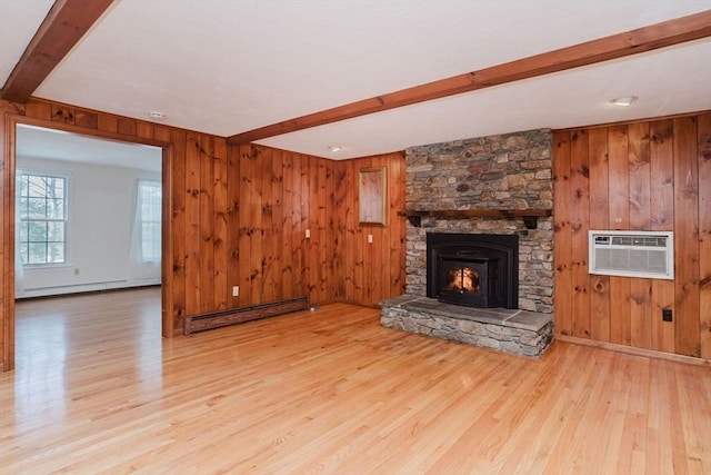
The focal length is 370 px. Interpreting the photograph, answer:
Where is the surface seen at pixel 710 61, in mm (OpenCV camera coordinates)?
(2276, -1126, 2404)

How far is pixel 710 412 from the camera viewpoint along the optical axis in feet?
8.22

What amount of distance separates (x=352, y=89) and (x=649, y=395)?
3190 millimetres

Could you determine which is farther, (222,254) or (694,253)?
(222,254)

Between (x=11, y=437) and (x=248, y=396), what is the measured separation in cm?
132

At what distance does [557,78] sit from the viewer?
2.68m

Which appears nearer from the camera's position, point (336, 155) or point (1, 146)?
point (1, 146)

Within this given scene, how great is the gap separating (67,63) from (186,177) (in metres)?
1.82

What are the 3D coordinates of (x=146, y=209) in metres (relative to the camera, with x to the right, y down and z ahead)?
(-4.29, -0.57, 7.68)

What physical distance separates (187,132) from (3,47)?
199cm

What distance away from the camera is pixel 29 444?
2088mm

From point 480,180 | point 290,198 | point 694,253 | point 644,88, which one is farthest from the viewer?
point 290,198

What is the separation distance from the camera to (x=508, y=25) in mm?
1979

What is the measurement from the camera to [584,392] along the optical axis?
9.27ft

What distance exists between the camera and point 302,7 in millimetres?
1836

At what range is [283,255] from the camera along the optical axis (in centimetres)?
540

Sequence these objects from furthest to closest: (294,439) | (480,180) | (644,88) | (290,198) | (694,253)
(290,198), (480,180), (694,253), (644,88), (294,439)

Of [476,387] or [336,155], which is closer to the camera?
[476,387]

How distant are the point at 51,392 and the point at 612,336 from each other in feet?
16.3

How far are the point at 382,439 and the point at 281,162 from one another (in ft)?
13.4

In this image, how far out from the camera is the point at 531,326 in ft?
11.6

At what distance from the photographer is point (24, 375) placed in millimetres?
3068

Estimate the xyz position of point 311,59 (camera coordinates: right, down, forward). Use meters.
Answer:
(-0.28, -1.15, 2.42)
